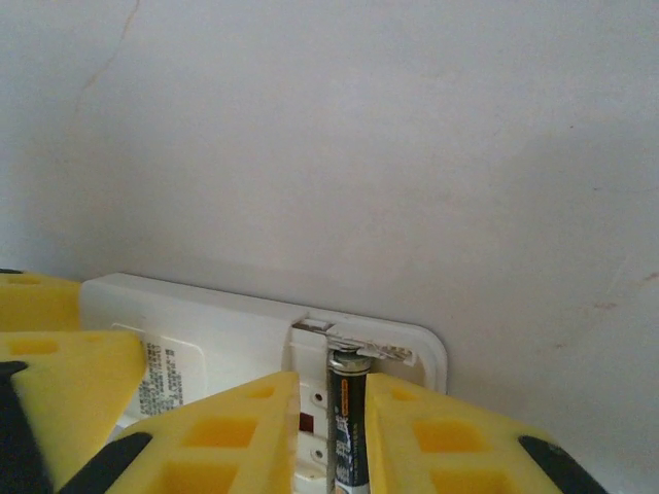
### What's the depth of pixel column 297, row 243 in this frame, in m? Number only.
0.111

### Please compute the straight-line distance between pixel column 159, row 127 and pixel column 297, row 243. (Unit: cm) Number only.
6.3

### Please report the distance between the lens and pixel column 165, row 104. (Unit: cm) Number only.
12.8

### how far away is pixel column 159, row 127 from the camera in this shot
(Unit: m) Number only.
0.131

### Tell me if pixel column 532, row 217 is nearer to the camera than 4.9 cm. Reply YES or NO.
NO.

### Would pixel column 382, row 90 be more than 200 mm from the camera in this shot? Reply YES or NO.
NO.

